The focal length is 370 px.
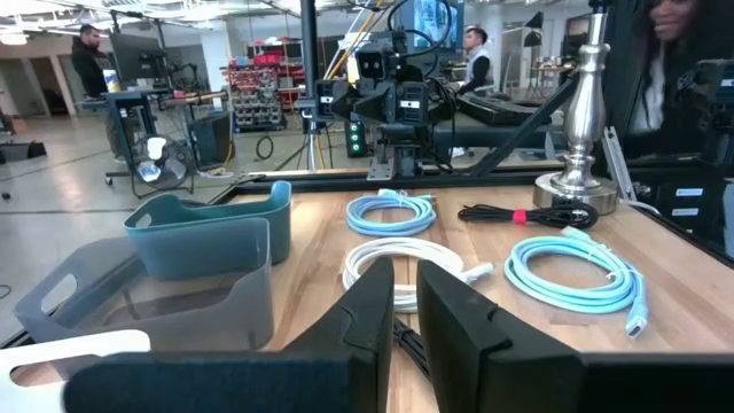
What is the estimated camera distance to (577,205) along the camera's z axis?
0.433m

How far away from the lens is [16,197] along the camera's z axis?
320.3cm

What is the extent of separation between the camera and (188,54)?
3.564m

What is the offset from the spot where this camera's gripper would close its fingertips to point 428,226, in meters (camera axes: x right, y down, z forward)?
(0.057, 0.000, 0.320)

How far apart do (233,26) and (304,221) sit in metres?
3.771

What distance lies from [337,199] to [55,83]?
506.4 cm

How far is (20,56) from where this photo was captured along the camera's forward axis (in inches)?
152.57

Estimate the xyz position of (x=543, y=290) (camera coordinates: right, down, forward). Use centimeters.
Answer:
(14.5, 6.8, 31.0)

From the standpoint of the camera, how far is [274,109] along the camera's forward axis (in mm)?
3843

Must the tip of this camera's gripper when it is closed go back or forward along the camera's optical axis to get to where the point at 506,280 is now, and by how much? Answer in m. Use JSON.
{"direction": "forward", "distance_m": 0.223}

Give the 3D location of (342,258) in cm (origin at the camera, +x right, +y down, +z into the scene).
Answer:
(-2.9, 5.1, 38.8)

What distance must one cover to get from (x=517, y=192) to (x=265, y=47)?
3.727m

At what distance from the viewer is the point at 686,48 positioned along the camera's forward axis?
620 mm

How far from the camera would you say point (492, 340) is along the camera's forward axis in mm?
62

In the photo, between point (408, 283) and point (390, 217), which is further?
point (390, 217)

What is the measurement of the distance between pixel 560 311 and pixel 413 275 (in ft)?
0.414

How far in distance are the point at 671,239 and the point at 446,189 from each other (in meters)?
0.254

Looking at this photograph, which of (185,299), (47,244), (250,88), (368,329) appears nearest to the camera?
(368,329)

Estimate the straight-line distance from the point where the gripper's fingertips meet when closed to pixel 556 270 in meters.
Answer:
0.279

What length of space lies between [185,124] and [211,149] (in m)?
0.296

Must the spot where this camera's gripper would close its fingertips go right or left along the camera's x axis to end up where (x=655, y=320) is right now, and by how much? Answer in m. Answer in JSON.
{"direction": "right", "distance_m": 0.201}

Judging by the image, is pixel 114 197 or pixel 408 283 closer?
pixel 408 283

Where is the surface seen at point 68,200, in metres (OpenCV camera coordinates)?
(-2.497, -0.082, 3.037)

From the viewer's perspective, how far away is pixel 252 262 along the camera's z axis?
1.160ft

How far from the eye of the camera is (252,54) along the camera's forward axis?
11.999ft

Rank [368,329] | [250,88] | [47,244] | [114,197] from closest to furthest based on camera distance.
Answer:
[368,329] < [47,244] < [114,197] < [250,88]
